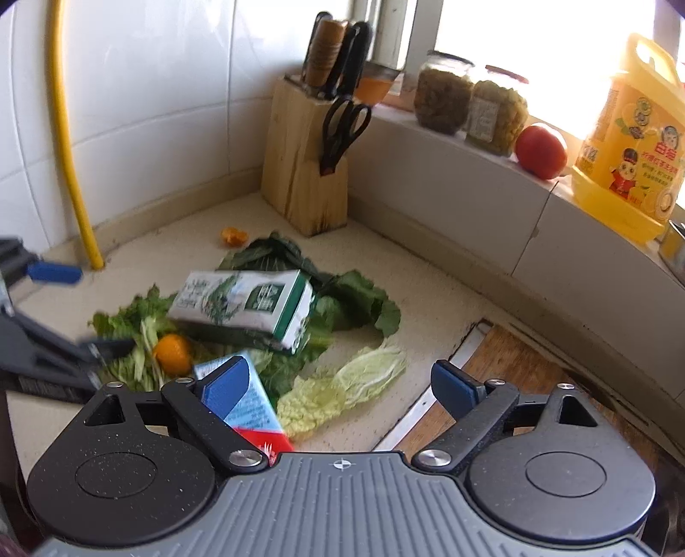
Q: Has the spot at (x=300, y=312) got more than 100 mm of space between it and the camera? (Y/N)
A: Y.
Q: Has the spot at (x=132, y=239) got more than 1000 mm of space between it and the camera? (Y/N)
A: N.
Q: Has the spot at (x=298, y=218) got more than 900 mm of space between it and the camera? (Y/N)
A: N.
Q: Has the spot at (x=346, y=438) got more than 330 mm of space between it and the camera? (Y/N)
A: N.
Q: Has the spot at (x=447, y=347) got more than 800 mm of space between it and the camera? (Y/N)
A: N.
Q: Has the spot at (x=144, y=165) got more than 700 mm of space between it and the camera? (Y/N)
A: N.
